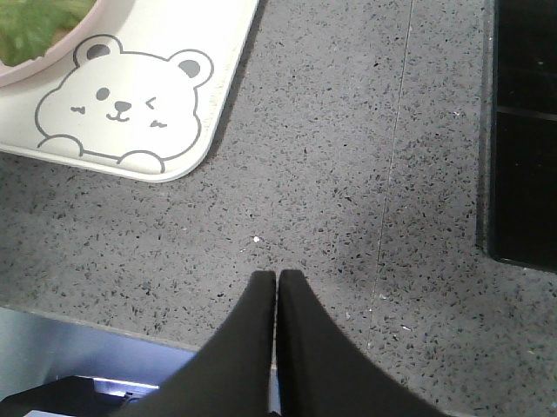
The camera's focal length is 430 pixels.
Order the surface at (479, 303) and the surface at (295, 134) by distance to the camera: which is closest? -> It looks like the surface at (479, 303) is nearer.
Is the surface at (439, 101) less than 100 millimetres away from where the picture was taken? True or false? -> false
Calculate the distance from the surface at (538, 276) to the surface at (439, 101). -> They're about 125 millimetres apart.
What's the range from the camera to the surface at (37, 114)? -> I'd estimate 292 millimetres.
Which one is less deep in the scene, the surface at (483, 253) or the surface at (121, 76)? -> The surface at (483, 253), it seems.
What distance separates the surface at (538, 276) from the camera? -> Depth: 237 millimetres.
